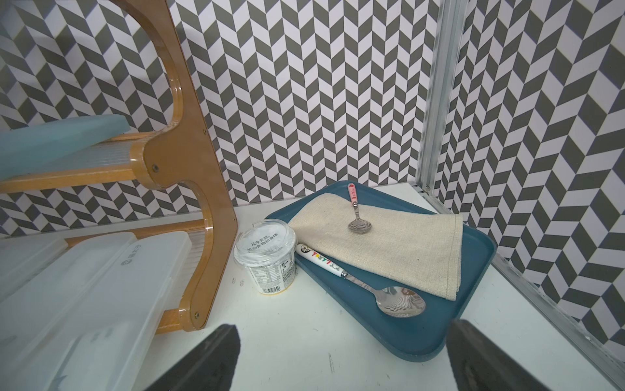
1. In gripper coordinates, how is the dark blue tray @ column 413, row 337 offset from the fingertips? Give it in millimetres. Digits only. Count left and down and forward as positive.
-81, 111, 70
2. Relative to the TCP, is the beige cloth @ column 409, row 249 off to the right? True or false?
True.
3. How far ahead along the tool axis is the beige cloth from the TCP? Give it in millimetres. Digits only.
168
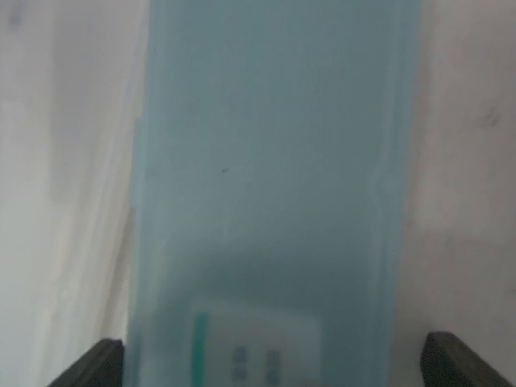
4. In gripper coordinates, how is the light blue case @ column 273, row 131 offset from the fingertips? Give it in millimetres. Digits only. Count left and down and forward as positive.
-4, -52, 29
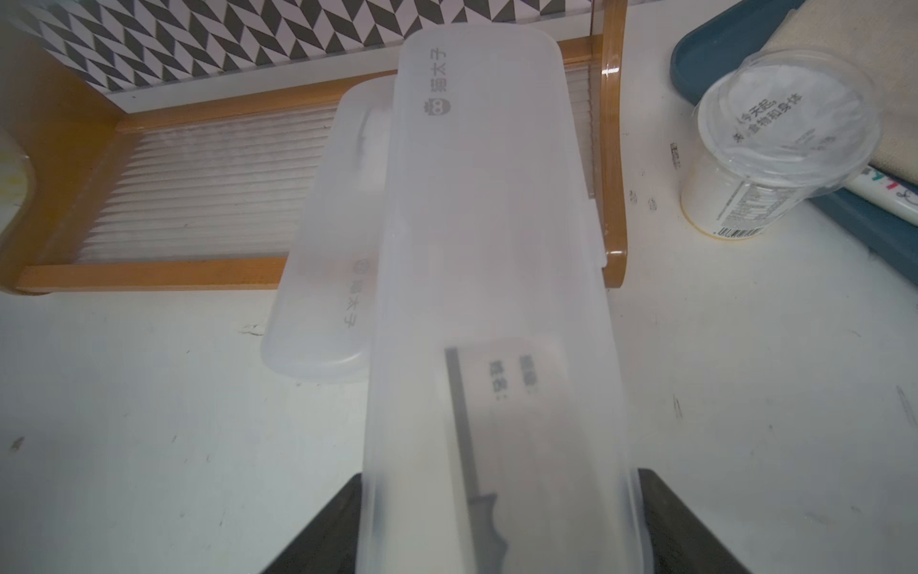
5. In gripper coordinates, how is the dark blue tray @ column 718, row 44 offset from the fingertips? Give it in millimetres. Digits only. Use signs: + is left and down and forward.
-176, -137, 230
